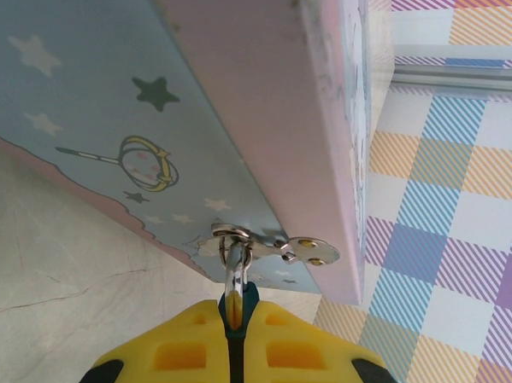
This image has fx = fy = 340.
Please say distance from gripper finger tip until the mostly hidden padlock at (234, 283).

About 1.4 centimeters.

